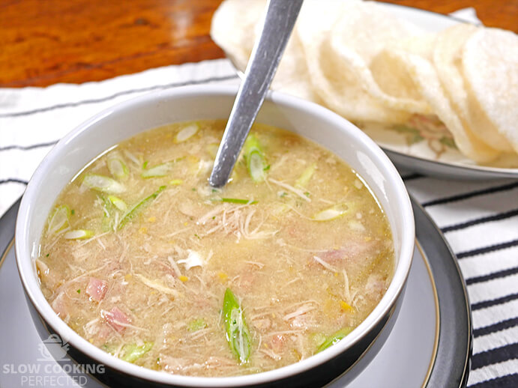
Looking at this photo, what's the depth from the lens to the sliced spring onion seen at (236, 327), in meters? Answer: about 0.286 m
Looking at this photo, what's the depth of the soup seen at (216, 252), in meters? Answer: about 0.311 m
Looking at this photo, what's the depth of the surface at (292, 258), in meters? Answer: about 0.309 m
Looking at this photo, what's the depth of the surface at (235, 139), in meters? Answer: about 0.343 m
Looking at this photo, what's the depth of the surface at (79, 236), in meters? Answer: about 0.315 m
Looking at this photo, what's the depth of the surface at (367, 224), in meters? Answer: about 0.324 m
